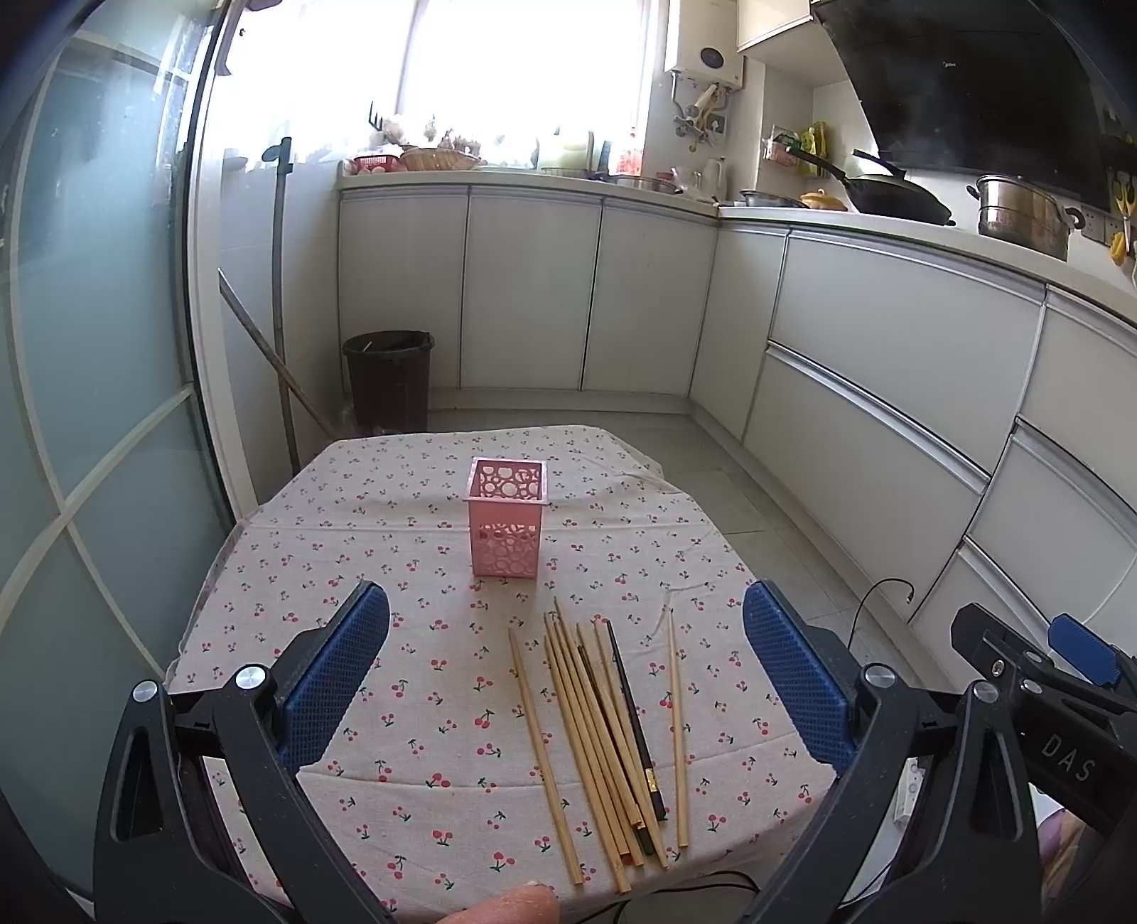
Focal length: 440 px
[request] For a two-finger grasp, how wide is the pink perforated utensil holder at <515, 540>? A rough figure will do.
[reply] ~68 millimetres
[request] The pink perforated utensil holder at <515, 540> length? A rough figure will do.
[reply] ~121 millimetres
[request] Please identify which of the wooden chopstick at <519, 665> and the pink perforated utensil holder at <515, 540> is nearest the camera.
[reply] The wooden chopstick
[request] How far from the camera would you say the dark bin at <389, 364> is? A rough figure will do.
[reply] ~1028 millimetres
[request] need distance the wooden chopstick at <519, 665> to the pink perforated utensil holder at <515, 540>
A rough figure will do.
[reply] ~123 millimetres
